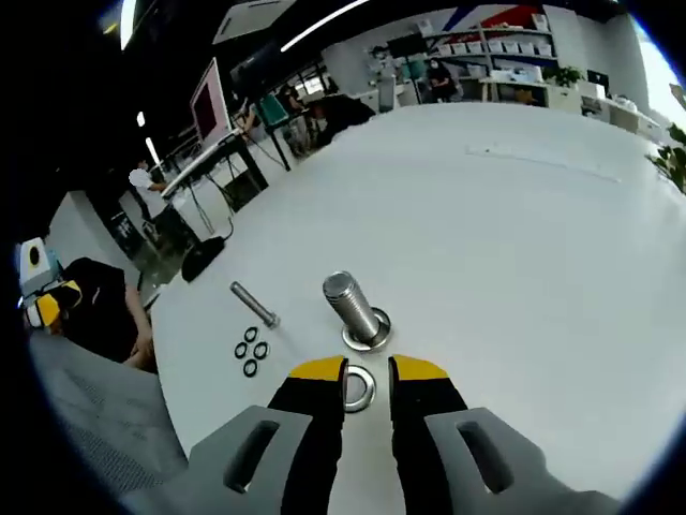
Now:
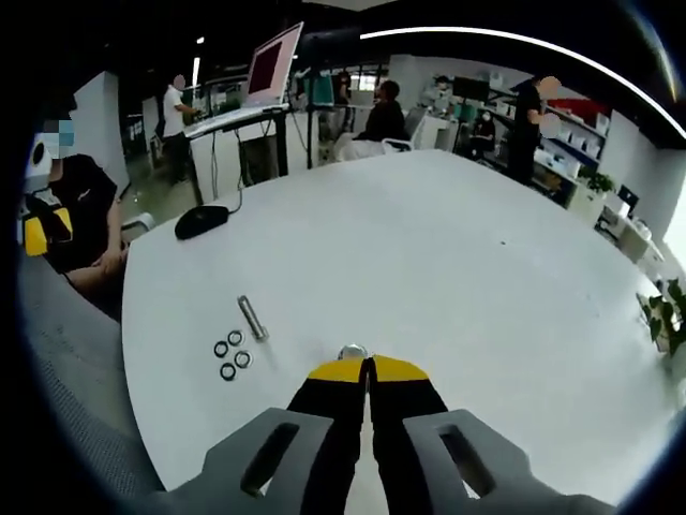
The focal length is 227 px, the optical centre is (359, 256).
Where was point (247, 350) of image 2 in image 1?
[263, 340]
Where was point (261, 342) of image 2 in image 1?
[274, 328]
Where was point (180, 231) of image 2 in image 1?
[186, 273]
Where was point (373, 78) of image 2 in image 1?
[317, 79]
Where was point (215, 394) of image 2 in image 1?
[242, 392]
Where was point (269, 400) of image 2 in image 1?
hidden
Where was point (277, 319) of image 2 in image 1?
[284, 300]
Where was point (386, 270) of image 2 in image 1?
[377, 214]
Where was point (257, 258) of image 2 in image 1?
[256, 260]
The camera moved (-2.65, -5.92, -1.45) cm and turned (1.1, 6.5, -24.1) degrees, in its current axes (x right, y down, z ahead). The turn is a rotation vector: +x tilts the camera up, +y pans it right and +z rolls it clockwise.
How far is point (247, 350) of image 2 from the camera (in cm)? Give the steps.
In image 1: (263, 340)
Lens distortion: too large to triangulate
Depth by eye ≈ 19.3 cm
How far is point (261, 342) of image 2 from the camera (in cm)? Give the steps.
In image 1: (274, 328)
Lens distortion: too large to triangulate
Depth by eye ≈ 20.2 cm
